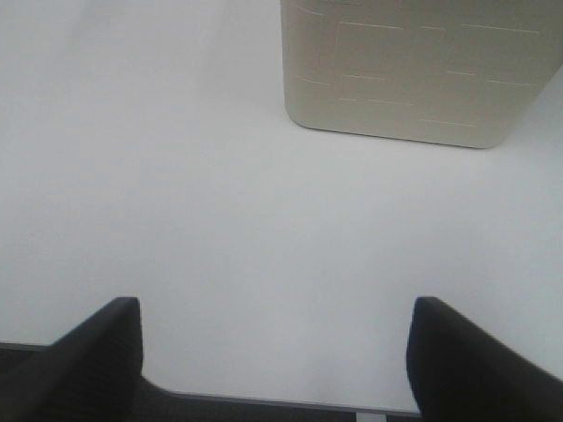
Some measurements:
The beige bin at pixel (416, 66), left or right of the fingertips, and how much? Right 113 millimetres.
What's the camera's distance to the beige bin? 360 millimetres.
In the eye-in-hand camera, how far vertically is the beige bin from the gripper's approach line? Up 46 millimetres.
